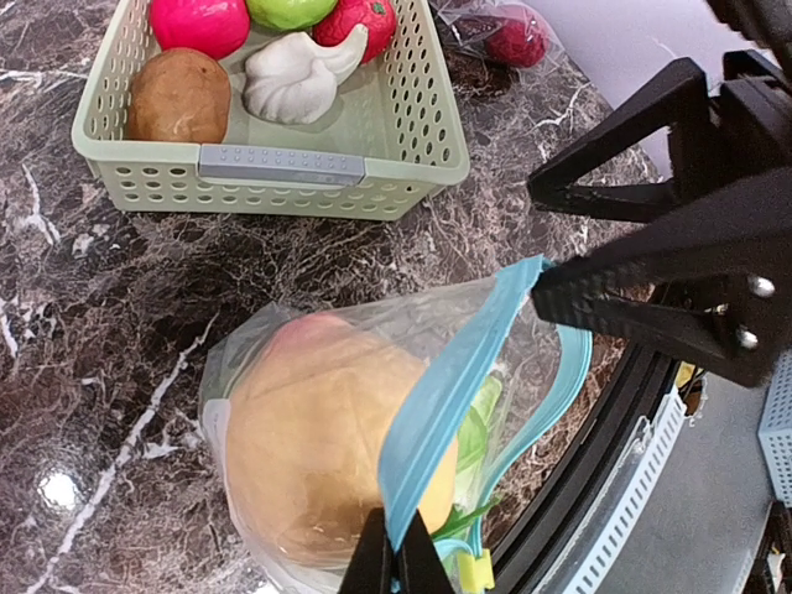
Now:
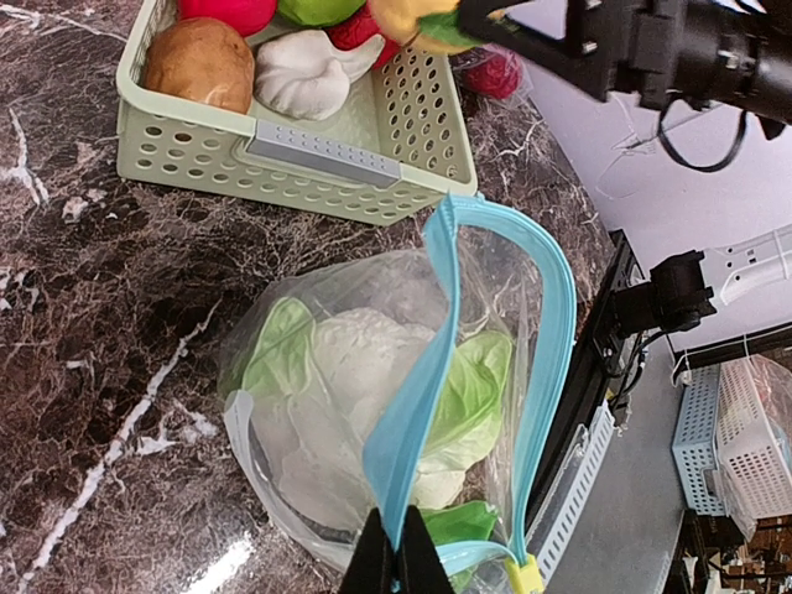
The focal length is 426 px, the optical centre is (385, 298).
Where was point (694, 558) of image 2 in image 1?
[781, 555]
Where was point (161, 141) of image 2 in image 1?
[135, 177]
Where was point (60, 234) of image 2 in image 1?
[71, 269]
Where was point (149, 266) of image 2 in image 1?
[149, 288]
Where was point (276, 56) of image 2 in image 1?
[261, 66]
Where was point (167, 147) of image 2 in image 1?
[143, 181]
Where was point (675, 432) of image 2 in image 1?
[761, 417]
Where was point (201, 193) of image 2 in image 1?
[195, 214]
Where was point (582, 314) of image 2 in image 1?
[642, 296]
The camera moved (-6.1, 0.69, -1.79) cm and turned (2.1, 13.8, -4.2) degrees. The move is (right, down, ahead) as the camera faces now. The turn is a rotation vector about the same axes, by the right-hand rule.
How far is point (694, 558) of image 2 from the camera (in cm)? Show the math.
Match in image 1: (781, 555)
Lens distortion: too large to triangulate
Depth by eye ≈ 56.4 cm
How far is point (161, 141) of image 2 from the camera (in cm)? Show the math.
Match in image 1: (135, 177)
Lens distortion: too large to triangulate
Depth by eye ≈ 17.2 cm
